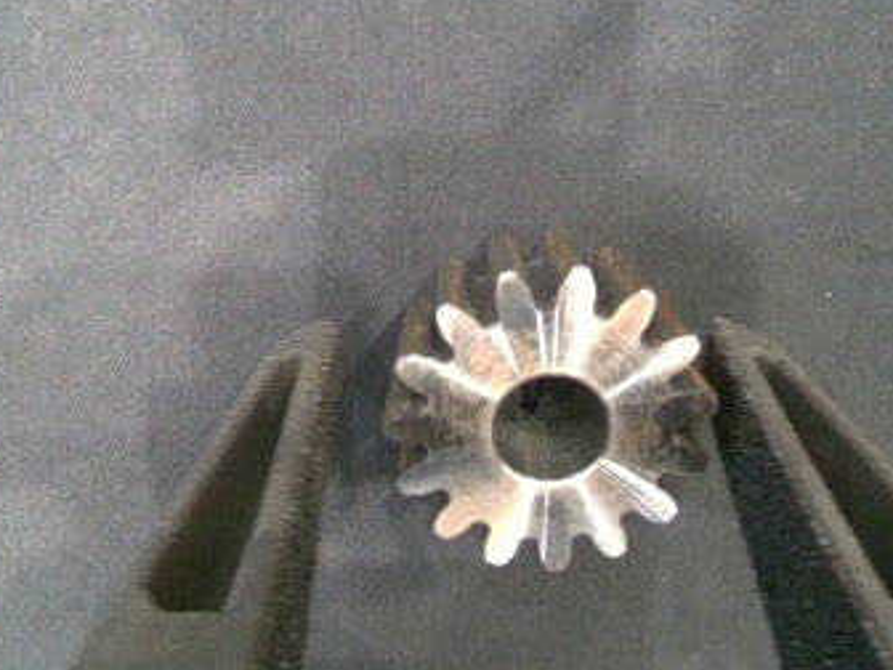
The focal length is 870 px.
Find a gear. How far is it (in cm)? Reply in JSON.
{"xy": [562, 346], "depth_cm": 10.1}
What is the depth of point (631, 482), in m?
0.107
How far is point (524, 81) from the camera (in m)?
0.117
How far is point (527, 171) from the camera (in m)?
0.121
